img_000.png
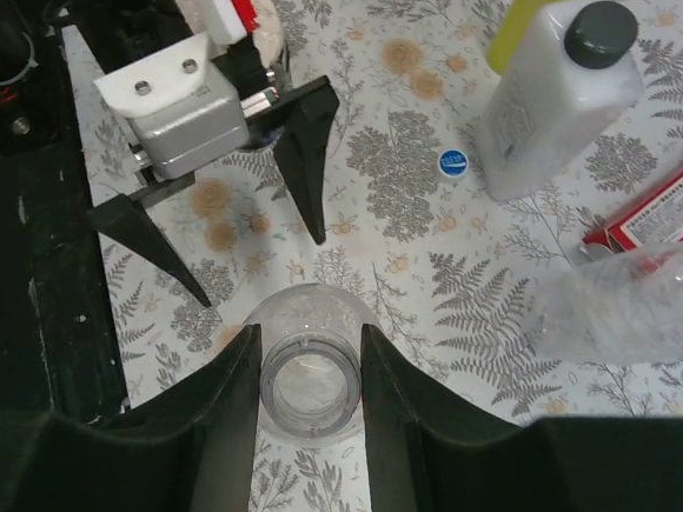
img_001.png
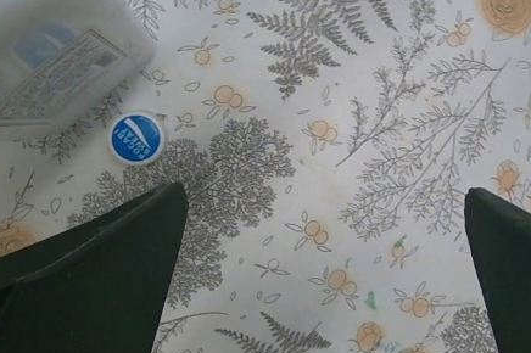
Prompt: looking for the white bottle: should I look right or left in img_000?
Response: right

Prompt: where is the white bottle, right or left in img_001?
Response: left

